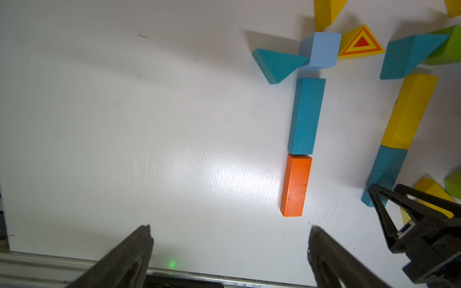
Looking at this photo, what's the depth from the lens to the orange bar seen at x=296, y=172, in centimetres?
22.3 cm
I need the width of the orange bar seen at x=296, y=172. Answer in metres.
0.032 m
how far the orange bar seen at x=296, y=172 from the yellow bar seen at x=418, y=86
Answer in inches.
7.1 in
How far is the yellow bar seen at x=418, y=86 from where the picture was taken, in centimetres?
20.2 cm
